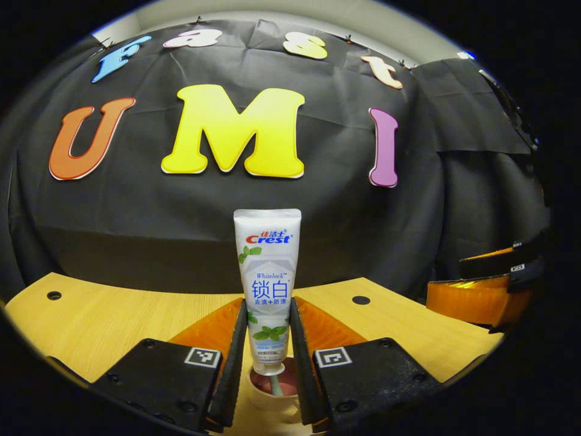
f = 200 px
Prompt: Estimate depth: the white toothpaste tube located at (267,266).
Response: 4.5 in.

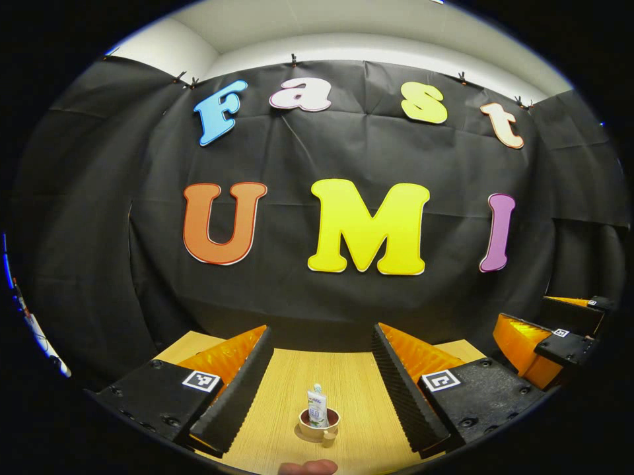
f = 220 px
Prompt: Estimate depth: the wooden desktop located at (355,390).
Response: 16.4 in.

